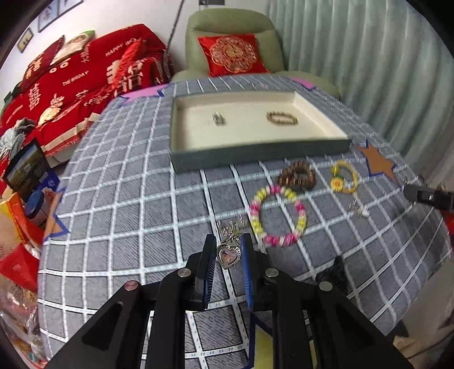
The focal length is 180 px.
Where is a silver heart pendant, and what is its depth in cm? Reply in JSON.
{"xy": [229, 254], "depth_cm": 13.9}
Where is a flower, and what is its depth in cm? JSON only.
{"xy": [336, 183], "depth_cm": 20.7}
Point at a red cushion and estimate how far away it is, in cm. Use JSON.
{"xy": [230, 54], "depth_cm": 87.1}
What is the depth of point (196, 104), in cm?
33.9
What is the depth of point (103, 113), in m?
0.369
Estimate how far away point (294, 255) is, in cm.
15.4
